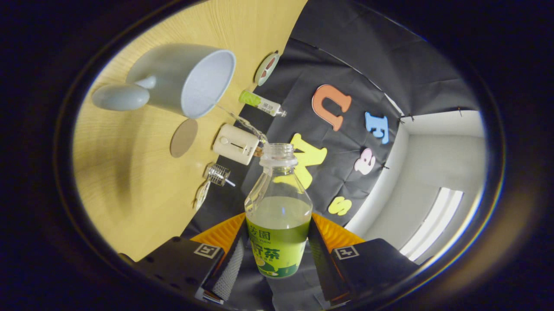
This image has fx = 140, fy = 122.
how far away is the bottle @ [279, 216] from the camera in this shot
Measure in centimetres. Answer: Around 10 centimetres.
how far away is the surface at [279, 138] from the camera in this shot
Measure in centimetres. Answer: Around 83 centimetres.
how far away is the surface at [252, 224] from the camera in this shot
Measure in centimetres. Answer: Around 10 centimetres.
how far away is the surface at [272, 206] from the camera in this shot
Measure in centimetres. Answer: Around 10 centimetres.
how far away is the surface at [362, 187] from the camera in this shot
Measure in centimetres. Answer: Around 108 centimetres.
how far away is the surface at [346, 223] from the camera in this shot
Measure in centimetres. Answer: Around 118 centimetres.
